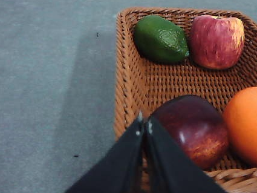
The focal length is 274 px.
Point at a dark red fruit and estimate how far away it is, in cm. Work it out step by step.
Pixel: (194, 129)
Edges: (173, 99), (222, 156)
Size in the image = √((222 − 173)² + (156 − 99)²) = 75 px
Real size ≈ 5.6 cm
Distance = focal length × real size ÷ size in the image = 274 × 5.6 ÷ 75 = 20.5 cm
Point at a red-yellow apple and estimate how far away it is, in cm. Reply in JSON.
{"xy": [217, 41], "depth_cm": 33.6}
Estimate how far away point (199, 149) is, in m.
0.20
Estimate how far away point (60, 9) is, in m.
0.55
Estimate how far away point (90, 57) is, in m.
0.40
